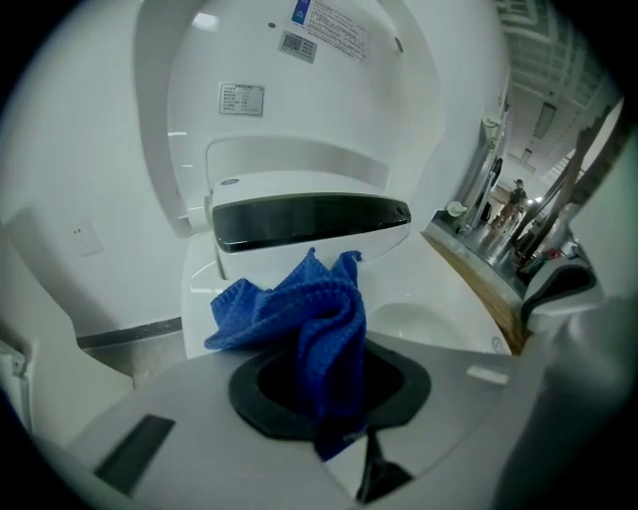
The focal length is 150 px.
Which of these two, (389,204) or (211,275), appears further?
(389,204)

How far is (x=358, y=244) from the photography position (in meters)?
0.170

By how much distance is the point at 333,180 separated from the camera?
7.83 inches

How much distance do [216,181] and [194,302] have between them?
12.5cm

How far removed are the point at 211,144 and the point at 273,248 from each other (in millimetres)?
129

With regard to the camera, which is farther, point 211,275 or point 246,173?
point 246,173

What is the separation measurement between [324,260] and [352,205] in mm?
73

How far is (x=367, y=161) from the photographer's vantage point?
23.7cm

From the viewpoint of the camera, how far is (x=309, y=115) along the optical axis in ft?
0.490

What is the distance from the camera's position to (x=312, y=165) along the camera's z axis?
7.93 inches

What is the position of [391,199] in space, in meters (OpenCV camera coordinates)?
(0.112, -0.088, 0.223)

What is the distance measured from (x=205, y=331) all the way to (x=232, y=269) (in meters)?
0.051

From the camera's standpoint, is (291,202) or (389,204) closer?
(291,202)

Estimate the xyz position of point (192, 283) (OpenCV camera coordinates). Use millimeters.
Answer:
(-102, 24, 97)

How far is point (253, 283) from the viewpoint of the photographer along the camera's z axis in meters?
0.121

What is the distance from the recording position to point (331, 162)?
0.211 meters

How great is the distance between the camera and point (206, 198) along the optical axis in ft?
0.400

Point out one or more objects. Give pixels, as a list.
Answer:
- wooden ledge (479, 280)
- crumpled blue cloth (299, 315)
